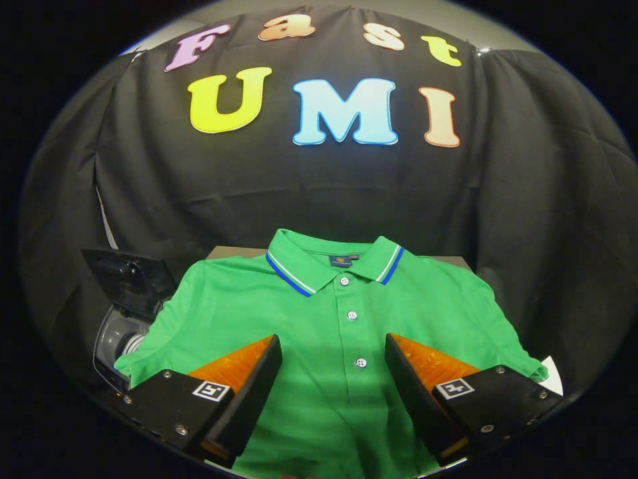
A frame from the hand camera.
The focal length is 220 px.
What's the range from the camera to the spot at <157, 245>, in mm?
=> 737 mm.
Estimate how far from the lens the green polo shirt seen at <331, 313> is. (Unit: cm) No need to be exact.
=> 19 cm.
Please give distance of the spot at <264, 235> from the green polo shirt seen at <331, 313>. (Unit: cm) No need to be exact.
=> 66 cm.
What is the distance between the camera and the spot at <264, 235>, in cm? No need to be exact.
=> 81 cm.
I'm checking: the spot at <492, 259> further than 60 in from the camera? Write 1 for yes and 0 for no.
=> 0
